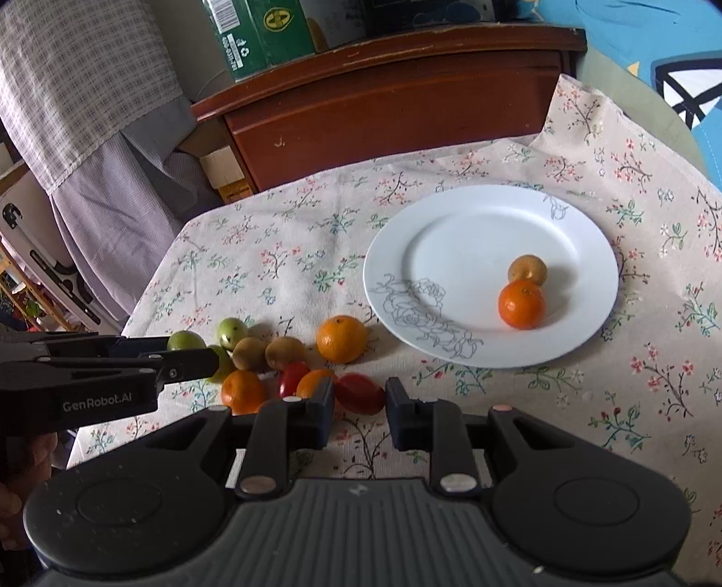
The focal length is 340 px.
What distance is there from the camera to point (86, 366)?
110 mm

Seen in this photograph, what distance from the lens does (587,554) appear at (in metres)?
0.032

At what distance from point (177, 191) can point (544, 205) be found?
0.601m

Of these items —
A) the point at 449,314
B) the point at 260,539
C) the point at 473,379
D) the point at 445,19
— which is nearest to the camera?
the point at 260,539

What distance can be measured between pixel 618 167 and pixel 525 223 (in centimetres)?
12.8

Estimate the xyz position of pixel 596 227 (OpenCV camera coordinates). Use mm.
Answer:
(200, -58, 236)

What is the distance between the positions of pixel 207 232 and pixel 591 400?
47.5 centimetres

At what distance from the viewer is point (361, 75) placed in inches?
13.10

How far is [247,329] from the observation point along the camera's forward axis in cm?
26.6

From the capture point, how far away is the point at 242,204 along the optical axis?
1.495 ft

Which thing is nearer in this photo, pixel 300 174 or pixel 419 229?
pixel 419 229

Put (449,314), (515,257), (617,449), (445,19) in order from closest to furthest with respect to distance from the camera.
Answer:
(617,449) < (449,314) < (515,257) < (445,19)

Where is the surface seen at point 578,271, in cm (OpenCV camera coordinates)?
(16.7, -1.8, 22.4)

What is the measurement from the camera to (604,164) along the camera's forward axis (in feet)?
0.909

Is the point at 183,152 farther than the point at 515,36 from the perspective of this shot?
Yes

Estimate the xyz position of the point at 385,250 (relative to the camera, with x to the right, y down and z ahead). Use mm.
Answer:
(21, -36, 288)

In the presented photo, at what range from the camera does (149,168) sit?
0.503m

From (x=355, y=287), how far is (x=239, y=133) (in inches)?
11.13

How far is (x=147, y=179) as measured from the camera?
1.654ft

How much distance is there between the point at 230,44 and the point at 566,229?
410 mm

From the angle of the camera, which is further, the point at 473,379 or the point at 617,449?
the point at 473,379

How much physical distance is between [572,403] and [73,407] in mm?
244

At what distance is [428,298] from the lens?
9.78 inches
